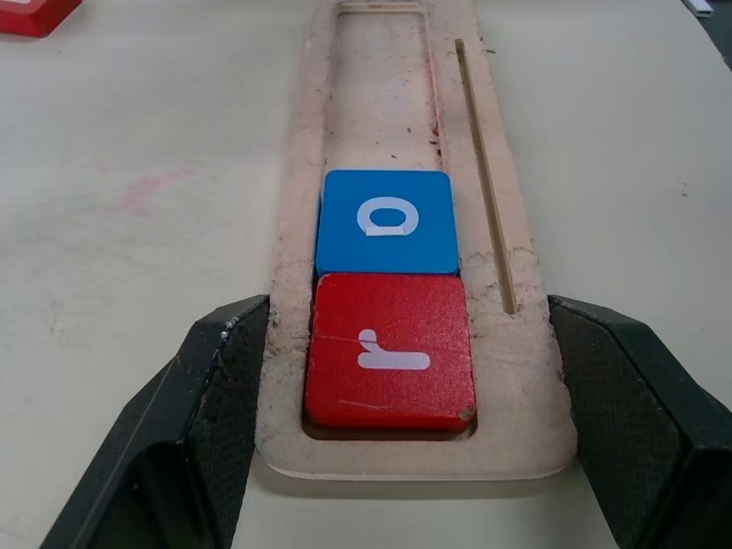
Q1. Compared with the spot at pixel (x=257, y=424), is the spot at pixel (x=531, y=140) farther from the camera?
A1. yes

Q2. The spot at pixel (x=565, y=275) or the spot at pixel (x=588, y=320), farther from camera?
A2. the spot at pixel (x=565, y=275)

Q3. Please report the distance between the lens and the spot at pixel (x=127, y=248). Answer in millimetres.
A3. 107 mm

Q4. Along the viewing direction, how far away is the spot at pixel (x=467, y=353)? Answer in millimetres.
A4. 87 mm

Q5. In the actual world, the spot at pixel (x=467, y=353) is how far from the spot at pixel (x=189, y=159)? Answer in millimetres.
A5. 91 mm

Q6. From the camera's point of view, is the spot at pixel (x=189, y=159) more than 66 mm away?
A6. yes

